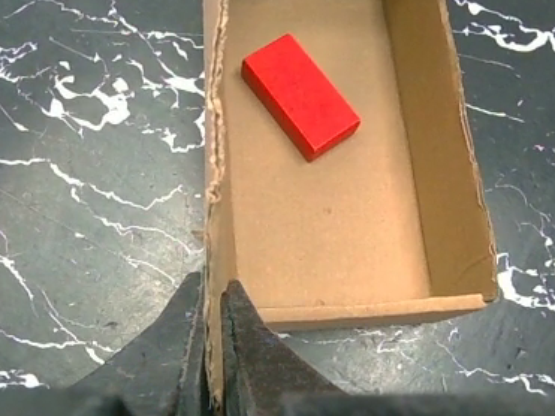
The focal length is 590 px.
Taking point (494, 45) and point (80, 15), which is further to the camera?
point (494, 45)

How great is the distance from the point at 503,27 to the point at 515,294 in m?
0.14

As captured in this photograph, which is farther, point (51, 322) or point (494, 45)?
point (494, 45)

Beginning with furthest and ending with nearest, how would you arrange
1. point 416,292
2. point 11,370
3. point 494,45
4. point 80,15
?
point 494,45, point 80,15, point 416,292, point 11,370

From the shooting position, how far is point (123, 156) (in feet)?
0.92

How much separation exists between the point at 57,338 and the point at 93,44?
149mm

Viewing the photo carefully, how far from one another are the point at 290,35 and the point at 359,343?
0.493 feet

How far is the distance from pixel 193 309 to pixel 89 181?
179 millimetres

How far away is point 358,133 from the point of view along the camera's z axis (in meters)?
0.30

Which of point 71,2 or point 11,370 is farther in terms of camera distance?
point 71,2

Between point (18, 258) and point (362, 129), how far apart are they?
0.18 meters

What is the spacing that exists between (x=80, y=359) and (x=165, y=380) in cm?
19.3

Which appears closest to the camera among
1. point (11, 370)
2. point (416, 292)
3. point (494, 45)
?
point (11, 370)

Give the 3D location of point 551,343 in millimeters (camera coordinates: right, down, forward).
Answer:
(127, 63, 283)

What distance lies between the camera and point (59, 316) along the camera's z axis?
0.26 metres

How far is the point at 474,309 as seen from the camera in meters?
0.23

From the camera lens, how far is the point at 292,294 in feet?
0.89

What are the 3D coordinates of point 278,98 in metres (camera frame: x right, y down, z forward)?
(0.000, -0.052, 0.280)

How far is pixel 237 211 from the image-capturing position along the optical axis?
0.28 metres

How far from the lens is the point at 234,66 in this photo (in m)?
0.30

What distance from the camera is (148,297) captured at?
26.6 centimetres

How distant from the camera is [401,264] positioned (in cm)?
28.0

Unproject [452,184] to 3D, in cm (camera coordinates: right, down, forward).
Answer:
(7.5, -1.0, 26.2)
